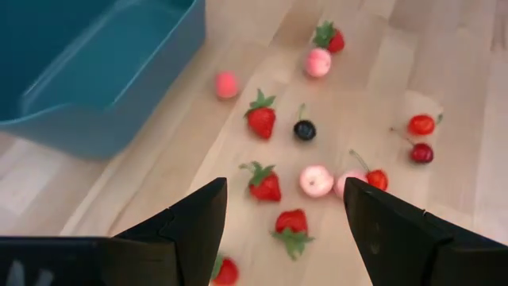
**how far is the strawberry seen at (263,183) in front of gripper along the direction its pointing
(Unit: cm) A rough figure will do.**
12 cm along the approach axis.

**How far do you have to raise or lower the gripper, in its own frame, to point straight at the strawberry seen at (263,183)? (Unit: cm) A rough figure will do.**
It's 6 cm down.

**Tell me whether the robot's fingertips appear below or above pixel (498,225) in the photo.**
In the photo, the robot's fingertips are above pixel (498,225).

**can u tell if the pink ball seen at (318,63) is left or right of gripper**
I'm going with right.

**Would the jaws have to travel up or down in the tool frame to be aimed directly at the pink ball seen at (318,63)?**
You'd move up.

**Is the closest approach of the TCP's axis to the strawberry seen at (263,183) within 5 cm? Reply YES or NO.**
NO

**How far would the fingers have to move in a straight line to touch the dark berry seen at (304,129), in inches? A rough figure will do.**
7 in, roughly.

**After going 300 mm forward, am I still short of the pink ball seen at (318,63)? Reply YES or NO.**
NO

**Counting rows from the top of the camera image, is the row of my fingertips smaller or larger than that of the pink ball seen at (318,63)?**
The row number is larger for the fingertips.

